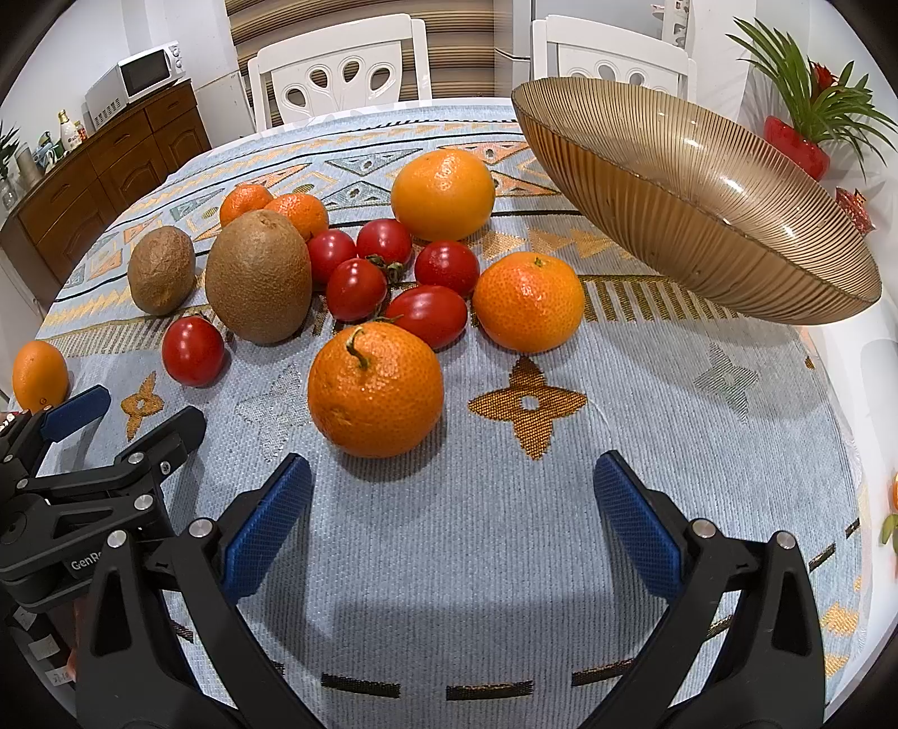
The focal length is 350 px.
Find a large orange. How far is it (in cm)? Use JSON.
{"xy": [444, 193], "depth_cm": 15.4}
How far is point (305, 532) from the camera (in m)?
0.104
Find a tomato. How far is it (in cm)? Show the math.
Position in the image: (431, 312)
Endpoints: (401, 293), (461, 331)
Size in the image = √((461 - 401)² + (331 - 293)²) = 71 px
Physical size ≈ 2.7 cm
Distance = focal length · physical size / size in the image = 350 · 2.7 / 71 = 13.3 cm
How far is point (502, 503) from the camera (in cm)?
10.8
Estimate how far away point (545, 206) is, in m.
0.203
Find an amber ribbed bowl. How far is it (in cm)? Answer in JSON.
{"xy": [693, 193], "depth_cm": 21.6}
